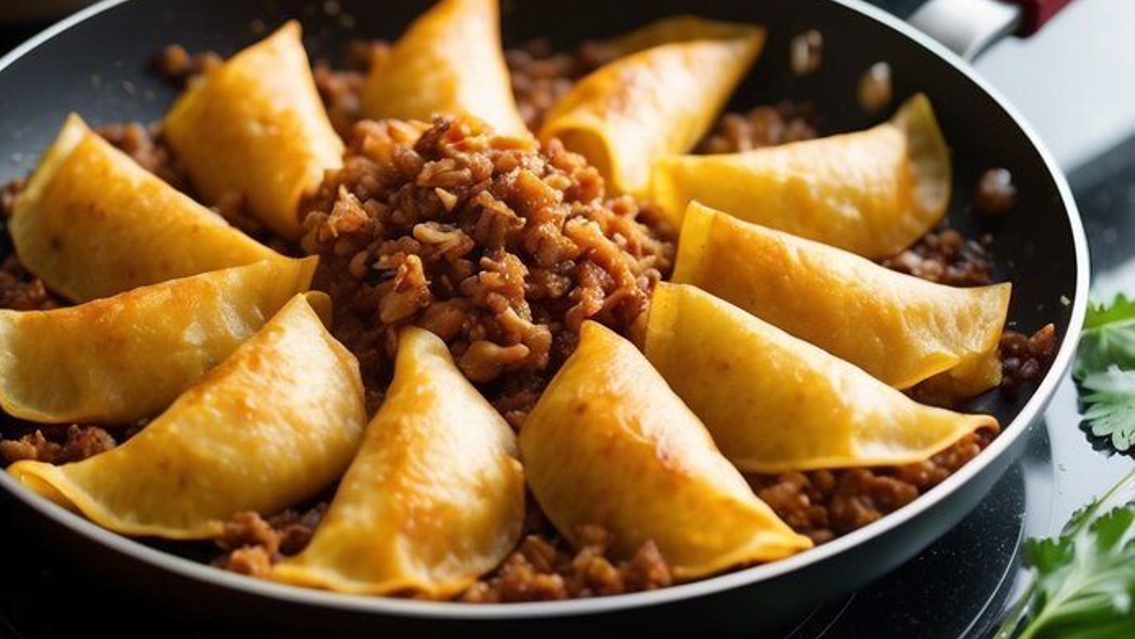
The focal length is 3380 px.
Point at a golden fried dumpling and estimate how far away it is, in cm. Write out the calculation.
Location: (229, 438)
Opposite edges: (82, 513), (355, 375)
Apparent span = √((355 − 82)² + (513 − 375)²) = 306 px
True span ≈ 7.1 cm
Depth = focal length × true span / apparent span = 3380 × 7.1 / 306 = 78.4 cm
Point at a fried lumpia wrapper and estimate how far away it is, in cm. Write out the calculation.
Location: (786, 393)
Opposite edges: (647, 337), (988, 432)
Apparent span = √((988 − 647)² + (432 − 337)²) = 354 px
True span ≈ 8.3 cm
Depth = focal length × true span / apparent span = 3380 × 8.3 / 354 = 79.2 cm
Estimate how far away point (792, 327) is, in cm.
82.4
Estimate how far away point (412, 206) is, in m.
0.811
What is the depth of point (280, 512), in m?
0.790
